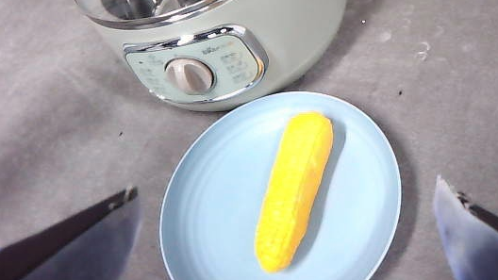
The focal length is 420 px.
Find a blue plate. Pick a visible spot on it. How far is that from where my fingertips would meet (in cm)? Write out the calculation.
Where the fingertips would meet: at (291, 198), depth ≈ 13.4 cm
Blue plate: at (215, 190), depth ≈ 37.9 cm
Forward = object depth - fingertip depth = 37.9 - 13.4 = 24.5 cm
Right of the fingertips ≈ -6.8 cm
Down from the fingertips ≈ 4.0 cm
Total distance = √(forward² + right² + down²) = √(24.5² + (-6.8)² + 4.0²) = 25.7 cm
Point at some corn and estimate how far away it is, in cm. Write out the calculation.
Pixel: (306, 143)
Edge pixels: (267, 270), (315, 112)
Size in pixels = √((315 - 267)² + (270 - 112)²) = 165 px
True size ≈ 13.1 cm
Distance from the camera = focal length × true size / size in pixels = 420 × 13.1 / 165 = 33.3 cm
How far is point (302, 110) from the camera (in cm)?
38.7
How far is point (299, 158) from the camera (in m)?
0.333
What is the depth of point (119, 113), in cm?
48.5
